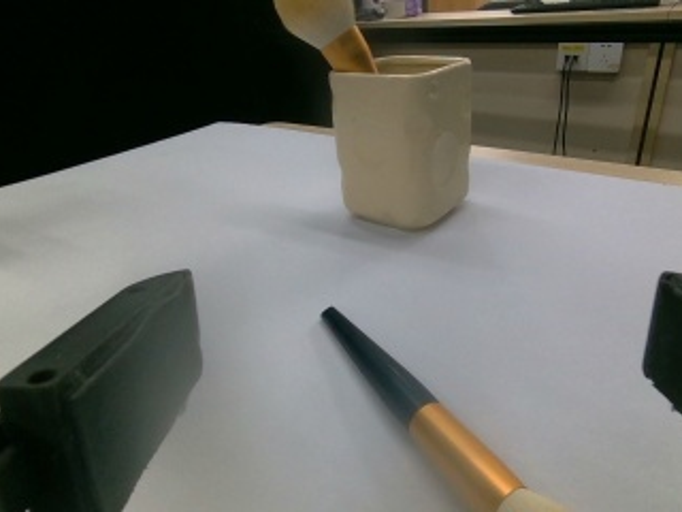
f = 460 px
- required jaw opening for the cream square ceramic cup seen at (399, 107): 0.09 meters
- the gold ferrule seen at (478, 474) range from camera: 0.15 meters
